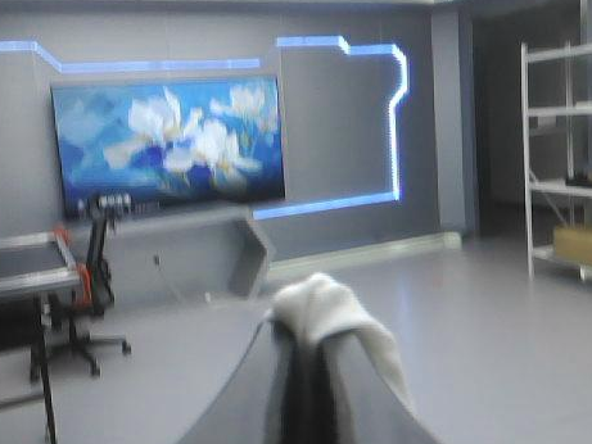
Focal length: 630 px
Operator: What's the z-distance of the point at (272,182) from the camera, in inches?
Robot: 176.2
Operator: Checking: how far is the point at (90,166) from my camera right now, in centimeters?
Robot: 395.5
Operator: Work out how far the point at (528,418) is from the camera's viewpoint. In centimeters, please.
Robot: 261.9
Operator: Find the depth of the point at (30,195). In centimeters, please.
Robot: 388.5
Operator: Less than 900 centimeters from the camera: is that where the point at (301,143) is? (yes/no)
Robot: yes
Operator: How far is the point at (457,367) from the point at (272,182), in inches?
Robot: 76.0
